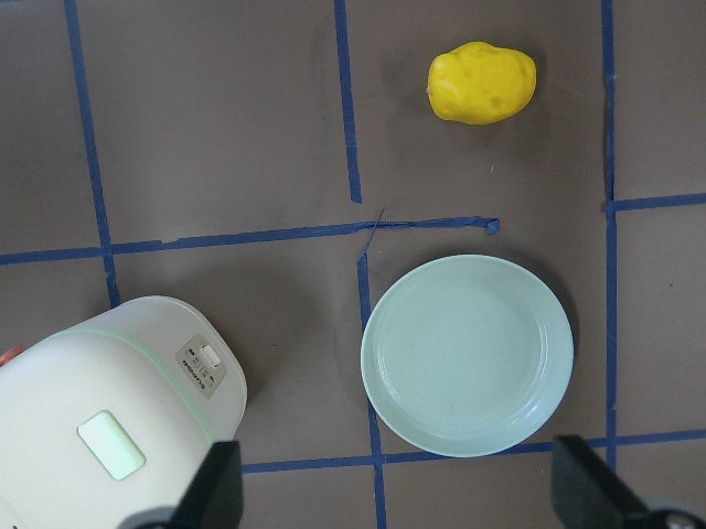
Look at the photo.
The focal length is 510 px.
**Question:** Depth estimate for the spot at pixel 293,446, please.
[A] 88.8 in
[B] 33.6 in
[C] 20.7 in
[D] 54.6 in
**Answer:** C

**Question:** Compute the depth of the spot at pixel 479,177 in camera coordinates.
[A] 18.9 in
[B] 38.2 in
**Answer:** A

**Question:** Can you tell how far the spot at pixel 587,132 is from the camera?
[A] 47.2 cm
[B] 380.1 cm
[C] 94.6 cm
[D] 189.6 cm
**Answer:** A

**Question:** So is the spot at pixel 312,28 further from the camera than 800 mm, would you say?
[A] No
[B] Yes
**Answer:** A

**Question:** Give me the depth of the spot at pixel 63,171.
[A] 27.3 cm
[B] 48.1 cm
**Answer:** B

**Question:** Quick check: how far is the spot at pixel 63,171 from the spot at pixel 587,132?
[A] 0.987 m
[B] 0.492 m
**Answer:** B

